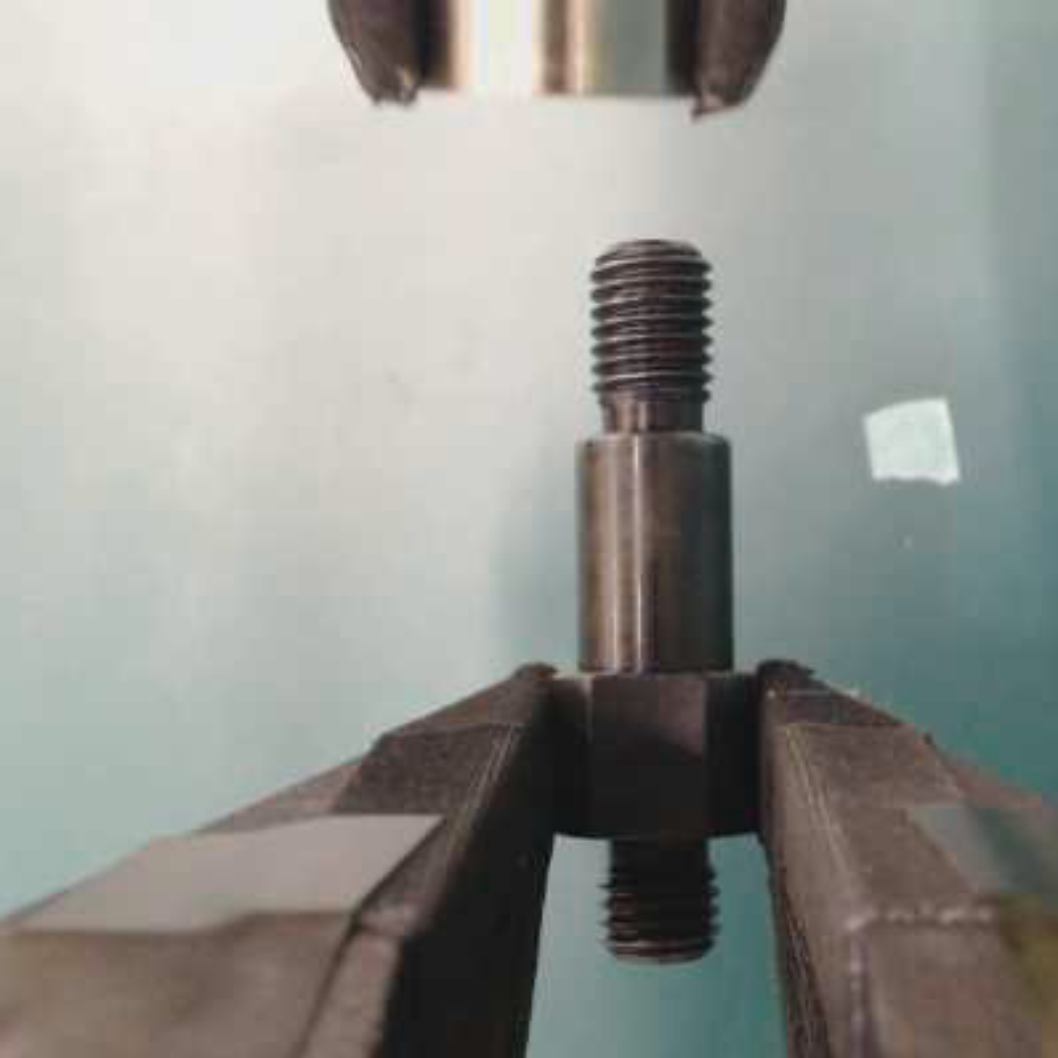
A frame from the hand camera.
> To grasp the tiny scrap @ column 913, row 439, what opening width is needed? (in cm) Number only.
1.3
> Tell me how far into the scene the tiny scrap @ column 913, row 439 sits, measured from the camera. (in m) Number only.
0.253
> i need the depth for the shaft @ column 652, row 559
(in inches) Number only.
6.0
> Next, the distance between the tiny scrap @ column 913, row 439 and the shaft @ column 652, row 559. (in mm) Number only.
109
